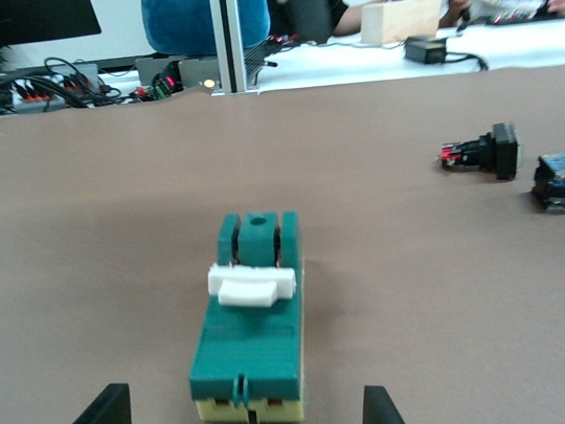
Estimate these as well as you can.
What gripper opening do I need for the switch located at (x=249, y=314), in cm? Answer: Around 4.4 cm.
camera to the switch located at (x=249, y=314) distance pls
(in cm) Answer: Around 18.2 cm.
